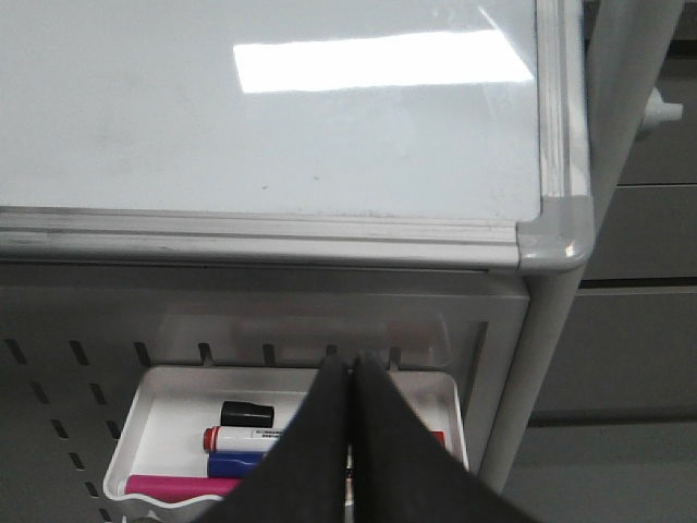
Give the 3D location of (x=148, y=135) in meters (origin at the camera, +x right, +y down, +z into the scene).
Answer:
(-0.089, -0.050, 0.234)

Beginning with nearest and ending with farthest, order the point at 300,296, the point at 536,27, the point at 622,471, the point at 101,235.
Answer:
the point at 101,235, the point at 536,27, the point at 300,296, the point at 622,471

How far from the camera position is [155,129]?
23.5 cm

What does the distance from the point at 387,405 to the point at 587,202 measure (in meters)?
0.172

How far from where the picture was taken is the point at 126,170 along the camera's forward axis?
230mm

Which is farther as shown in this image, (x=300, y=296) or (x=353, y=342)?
(x=353, y=342)

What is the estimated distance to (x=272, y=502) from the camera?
0.065m

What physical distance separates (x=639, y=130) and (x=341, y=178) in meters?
0.131

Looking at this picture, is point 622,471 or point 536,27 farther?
point 622,471

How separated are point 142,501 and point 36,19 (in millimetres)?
248

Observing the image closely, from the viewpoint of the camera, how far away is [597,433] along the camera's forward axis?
108.7 centimetres

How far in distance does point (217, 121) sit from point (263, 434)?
0.192 meters

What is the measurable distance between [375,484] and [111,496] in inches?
11.19

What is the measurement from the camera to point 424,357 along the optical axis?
1.138ft

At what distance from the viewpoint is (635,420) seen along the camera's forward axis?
3.596 ft

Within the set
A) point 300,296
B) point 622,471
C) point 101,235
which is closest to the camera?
point 101,235

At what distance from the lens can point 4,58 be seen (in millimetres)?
236

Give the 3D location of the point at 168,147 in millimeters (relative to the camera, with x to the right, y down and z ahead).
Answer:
(-80, -45, 233)

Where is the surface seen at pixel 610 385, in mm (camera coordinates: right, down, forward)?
(493, 258, 1030)

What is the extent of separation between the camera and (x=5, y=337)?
0.336 m

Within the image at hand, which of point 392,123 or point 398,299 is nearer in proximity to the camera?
point 392,123

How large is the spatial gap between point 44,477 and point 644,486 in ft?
3.484

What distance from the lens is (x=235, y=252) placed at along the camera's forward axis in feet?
0.730
